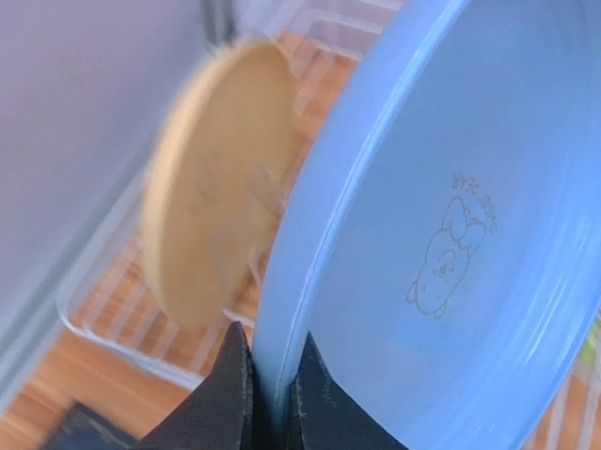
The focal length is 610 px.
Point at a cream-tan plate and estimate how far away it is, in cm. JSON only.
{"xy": [216, 203], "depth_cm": 39.3}
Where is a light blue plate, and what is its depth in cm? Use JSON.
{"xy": [488, 203], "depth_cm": 19.2}
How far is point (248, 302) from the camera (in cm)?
49.4
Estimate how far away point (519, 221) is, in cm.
21.0
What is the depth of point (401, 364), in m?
0.19
